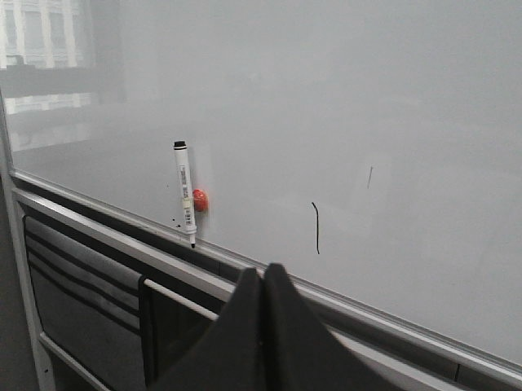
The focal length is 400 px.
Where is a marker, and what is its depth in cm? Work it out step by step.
Position in the image: (180, 147)
Edge pixels: (179, 140), (194, 247)
Size in pixels = sqrt((194 - 179)^2 + (247 - 140)^2) = 108 px
True size: about 13.6 cm
Distance = focal length * true size / size in pixels = 400 * 13.6 / 108 = 50.4 cm
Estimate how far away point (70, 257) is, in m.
0.730
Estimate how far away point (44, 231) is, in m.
0.778
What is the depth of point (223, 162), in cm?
46.3
